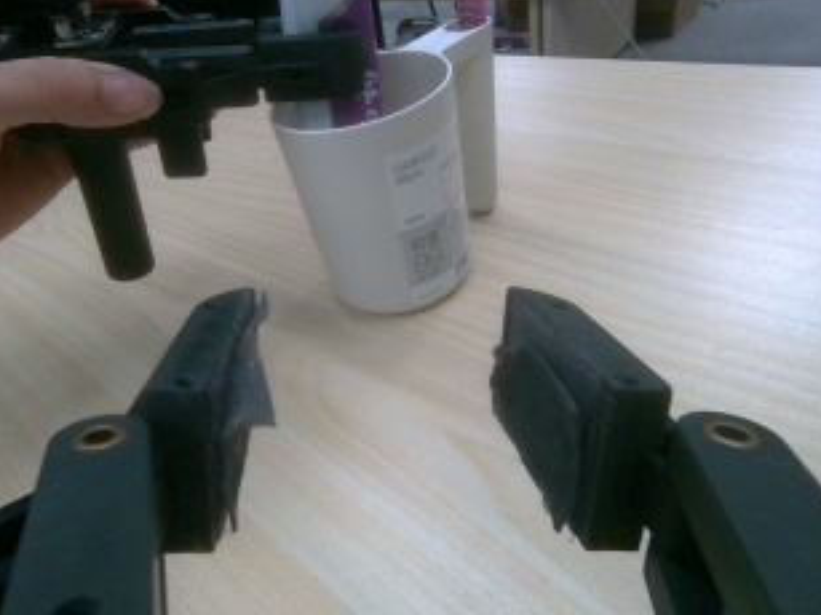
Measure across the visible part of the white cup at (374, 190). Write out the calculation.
Real size ≈ 7.0 cm
Endpoints: (305, 216), (460, 159)
Size in pixels = √((460 - 305)² + (216 - 159)²) = 165 px
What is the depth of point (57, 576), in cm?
4.8
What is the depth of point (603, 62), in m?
0.41
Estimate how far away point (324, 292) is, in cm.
29.4
